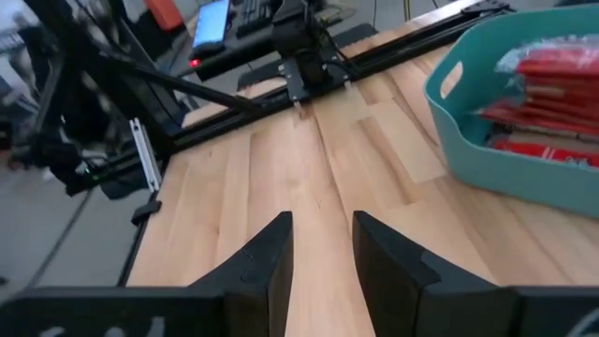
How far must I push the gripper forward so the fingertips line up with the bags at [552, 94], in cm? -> 18.9
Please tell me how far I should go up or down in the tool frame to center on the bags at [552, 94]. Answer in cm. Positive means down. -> -2.4
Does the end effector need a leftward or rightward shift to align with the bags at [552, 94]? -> right
